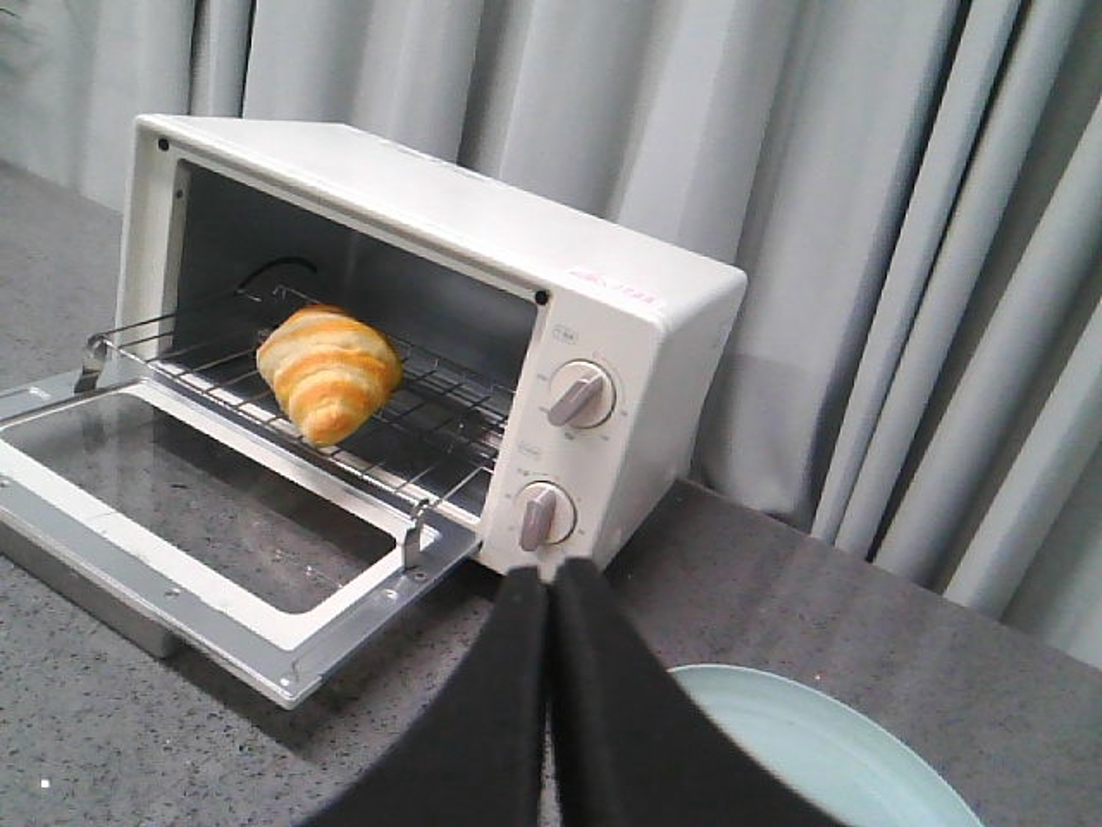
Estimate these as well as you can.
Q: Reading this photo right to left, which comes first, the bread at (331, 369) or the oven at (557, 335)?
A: The oven
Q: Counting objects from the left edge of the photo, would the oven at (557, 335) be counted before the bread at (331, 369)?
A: No
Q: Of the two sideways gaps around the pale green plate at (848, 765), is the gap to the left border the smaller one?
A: No
